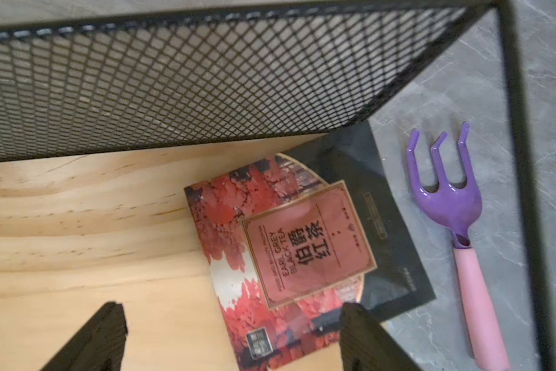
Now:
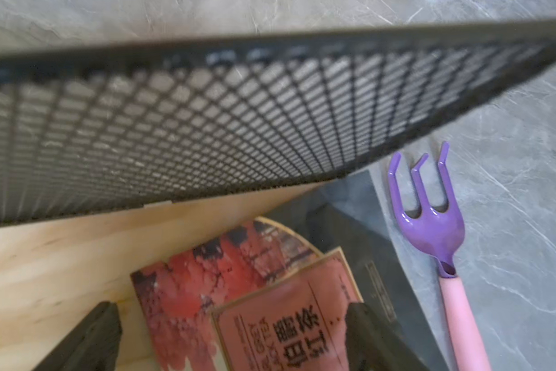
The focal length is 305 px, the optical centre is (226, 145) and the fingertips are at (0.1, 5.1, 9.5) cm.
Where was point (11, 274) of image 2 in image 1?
[101, 186]
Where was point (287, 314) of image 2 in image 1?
[299, 226]
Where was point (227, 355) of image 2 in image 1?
[252, 253]
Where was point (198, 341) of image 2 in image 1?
[232, 240]
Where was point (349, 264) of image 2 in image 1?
[350, 193]
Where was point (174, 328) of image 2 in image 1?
[214, 230]
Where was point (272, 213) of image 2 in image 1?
[290, 151]
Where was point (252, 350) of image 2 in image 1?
[272, 250]
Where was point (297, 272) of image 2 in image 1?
[308, 196]
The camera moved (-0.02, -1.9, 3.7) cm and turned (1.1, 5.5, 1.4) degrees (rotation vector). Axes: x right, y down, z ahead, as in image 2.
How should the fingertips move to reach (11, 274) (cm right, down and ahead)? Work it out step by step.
In image 1: (101, 186)
Lens distortion: small
Corrected for the turn = (101, 186) rotated by (-1.1, -5.5, -1.4) degrees = (66, 198)
Disparity in y = 198 - 274 = -76 px
Pixels from centre = 198 - 145 = 53 px
Depth = (focal length × move down - pixels from centre × move ahead) / disparity = (305 × (-1.9) - 53 × 3.7) / (-76) = (-579.5 - 196.1) / (-76) = -775.6 / (-76) = 10.2 cm
Right of the camera ≈ -7.2 cm
Down from the camera ≈ 4.1 cm
Offset = (right, down, depth) - fingertips = (-7.2, 4.1, 10.2) - (0.1, 5.1, 9.5) = (-7.3, -1.0, 0.7) cm
Between the fingers? no
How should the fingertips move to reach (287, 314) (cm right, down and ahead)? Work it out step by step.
In image 1: (299, 226)
Lens distortion: small
Corrected for the turn = (299, 226) rotated by (-1.1, -5.5, -1.4) degrees = (271, 229)
Disparity in y = 229 - 314 = -85 px
Pixels from centre = 229 - 145 = 84 px
Depth = (focal length × move down - pixels from centre × move ahead) / disparity = (305 × (-1.9) - 84 × 3.7) / (-85) = (-579.5 - 310.8) / (-85) = -890.3 / (-85) = 10.5 cm
Right of the camera ≈ 2.1 cm
Down from the camera ≈ 5.4 cm
Offset = (right, down, depth) - fingertips = (2.1, 5.4, 10.5) - (0.1, 5.1, 9.5) = (2.0, 0.3, 1.0) cm
Between the fingers? maybe
